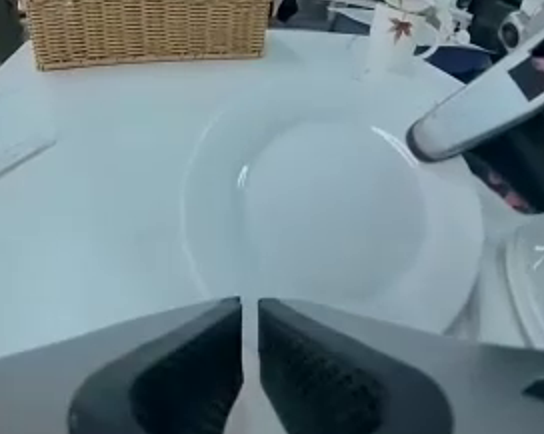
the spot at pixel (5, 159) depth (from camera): 7 inches
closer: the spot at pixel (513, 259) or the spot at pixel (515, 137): the spot at pixel (515, 137)
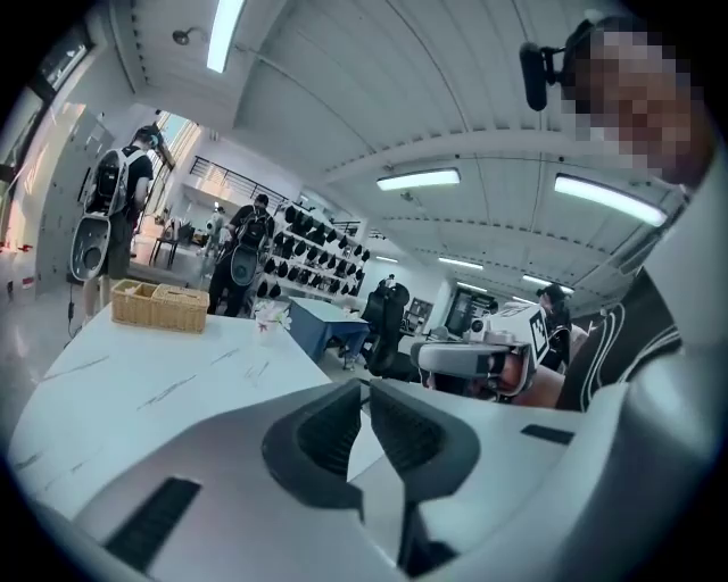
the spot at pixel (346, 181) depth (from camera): 124 inches
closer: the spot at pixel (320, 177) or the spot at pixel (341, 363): the spot at pixel (341, 363)
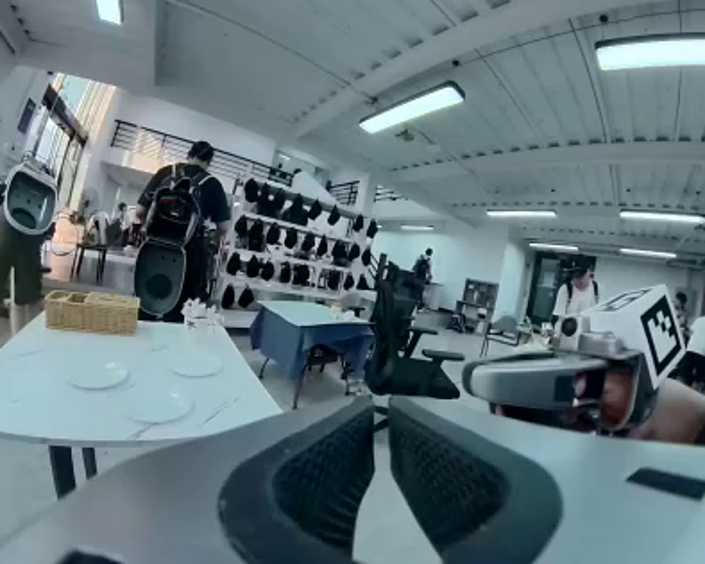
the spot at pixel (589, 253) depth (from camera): 168 inches
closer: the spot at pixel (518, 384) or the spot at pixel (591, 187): the spot at pixel (518, 384)
